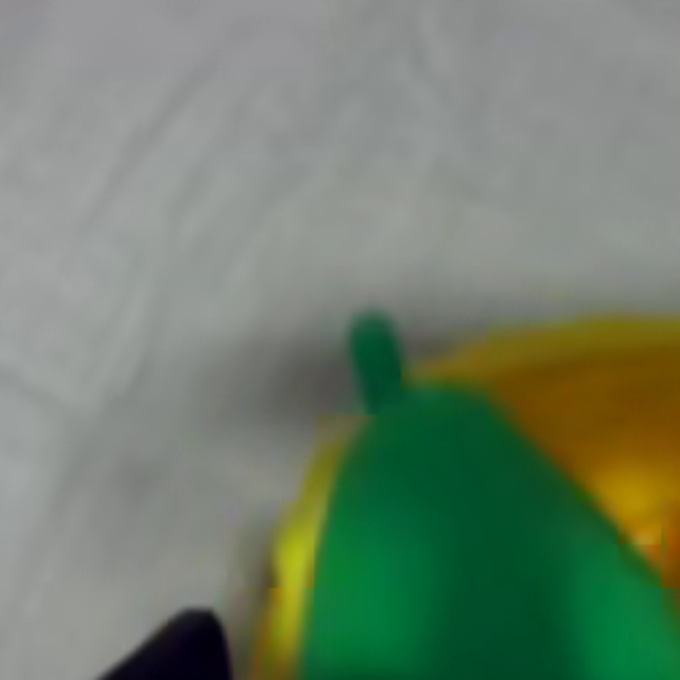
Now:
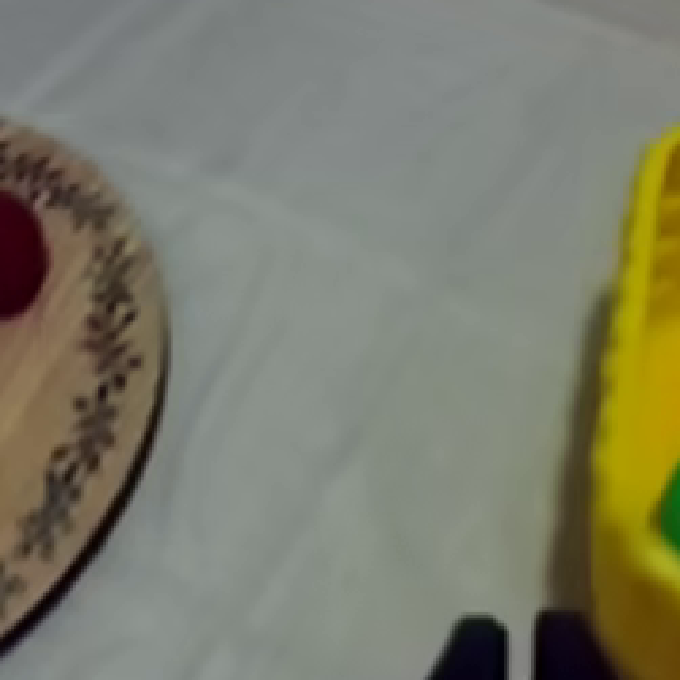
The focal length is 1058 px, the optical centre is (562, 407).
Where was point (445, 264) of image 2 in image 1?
[144, 381]
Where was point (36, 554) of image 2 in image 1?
out of view
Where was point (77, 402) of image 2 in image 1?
out of view
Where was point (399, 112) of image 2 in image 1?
[113, 54]
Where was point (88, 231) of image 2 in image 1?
out of view
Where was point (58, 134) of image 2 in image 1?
out of view
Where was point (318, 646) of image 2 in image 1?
out of view
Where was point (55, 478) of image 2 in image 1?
out of view
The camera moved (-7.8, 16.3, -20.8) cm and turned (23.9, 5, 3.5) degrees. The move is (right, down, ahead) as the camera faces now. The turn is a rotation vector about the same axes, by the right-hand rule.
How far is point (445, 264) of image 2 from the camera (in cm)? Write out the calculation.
Match in image 1: (144, 381)
Lens distortion: too large to triangulate
Depth ≈ 43.5 cm
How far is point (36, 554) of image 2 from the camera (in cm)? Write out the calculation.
Match in image 1: out of view, so can't triangulate
Depth ≈ 31.2 cm
